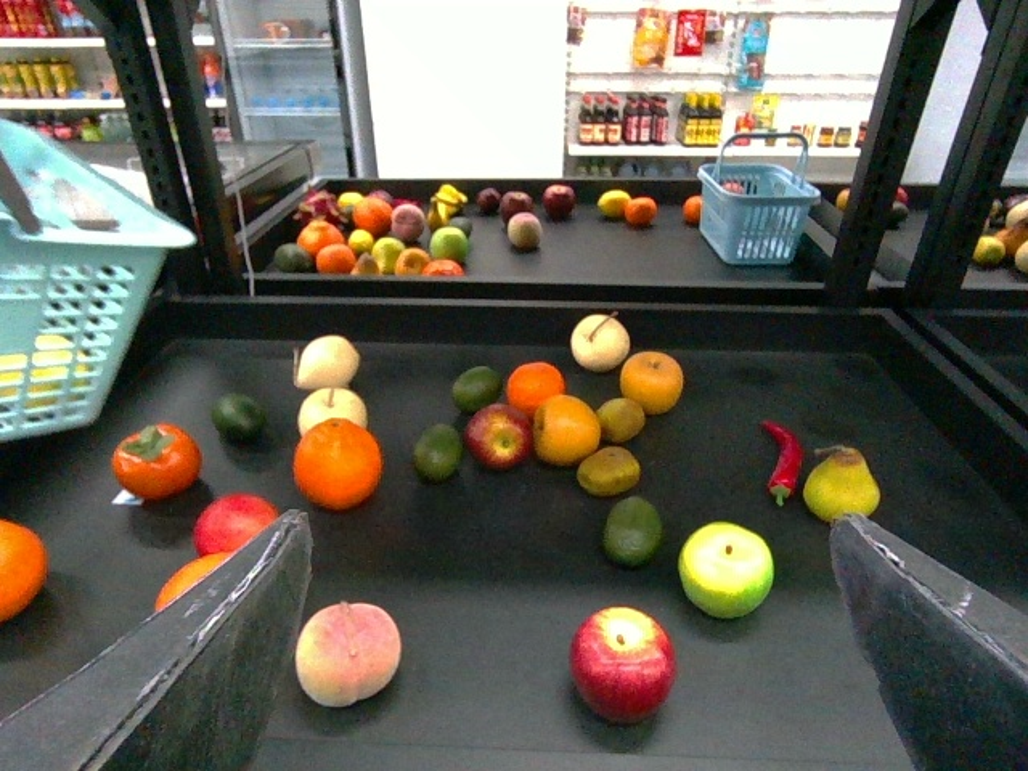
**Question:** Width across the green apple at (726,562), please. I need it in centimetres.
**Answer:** 8.4 cm.

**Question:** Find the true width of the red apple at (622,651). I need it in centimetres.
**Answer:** 8.0 cm.

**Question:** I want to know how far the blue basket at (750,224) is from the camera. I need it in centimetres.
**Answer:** 133.7 cm.

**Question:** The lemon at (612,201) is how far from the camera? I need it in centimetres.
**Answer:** 165.8 cm.

